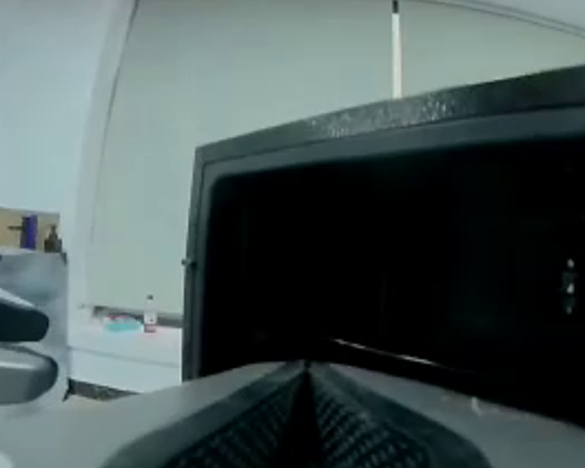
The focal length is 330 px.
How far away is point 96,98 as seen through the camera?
166.9cm

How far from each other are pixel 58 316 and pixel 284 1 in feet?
7.294

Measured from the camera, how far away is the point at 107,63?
1688 millimetres

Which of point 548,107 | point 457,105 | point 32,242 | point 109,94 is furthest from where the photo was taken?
point 109,94

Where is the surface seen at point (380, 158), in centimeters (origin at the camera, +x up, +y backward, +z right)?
(4.3, -18.2, 5.0)

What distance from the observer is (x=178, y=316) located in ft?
5.897

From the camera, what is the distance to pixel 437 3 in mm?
1771

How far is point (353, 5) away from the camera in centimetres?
177.3

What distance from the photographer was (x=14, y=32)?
5.295 feet

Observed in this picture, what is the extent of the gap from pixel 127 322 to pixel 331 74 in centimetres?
185.0

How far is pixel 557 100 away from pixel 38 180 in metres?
2.180

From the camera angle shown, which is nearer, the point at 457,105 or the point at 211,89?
the point at 457,105

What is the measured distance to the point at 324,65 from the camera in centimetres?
177.8

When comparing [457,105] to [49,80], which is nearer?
[457,105]

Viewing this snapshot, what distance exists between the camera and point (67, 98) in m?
1.623

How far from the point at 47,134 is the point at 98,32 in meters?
0.666

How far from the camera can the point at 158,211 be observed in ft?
5.834

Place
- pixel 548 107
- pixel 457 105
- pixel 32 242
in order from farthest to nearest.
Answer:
pixel 32 242
pixel 457 105
pixel 548 107

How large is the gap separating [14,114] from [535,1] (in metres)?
3.455

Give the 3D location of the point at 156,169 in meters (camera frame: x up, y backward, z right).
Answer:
(0.348, -1.777, -0.763)

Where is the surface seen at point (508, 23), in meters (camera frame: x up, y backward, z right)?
(1.424, -1.768, 1.484)

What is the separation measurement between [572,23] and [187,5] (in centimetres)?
274.0

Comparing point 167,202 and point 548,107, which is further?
point 167,202
